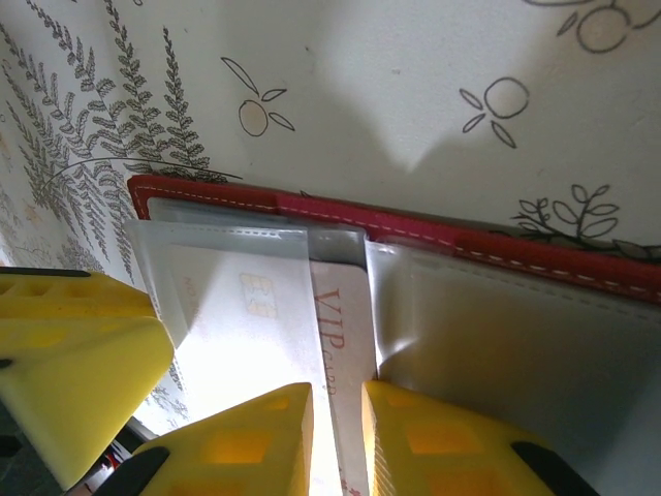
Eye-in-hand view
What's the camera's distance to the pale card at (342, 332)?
8.8cm
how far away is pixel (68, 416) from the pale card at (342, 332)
6.8cm
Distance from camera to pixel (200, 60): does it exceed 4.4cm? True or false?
true
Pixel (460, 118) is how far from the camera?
6.1cm
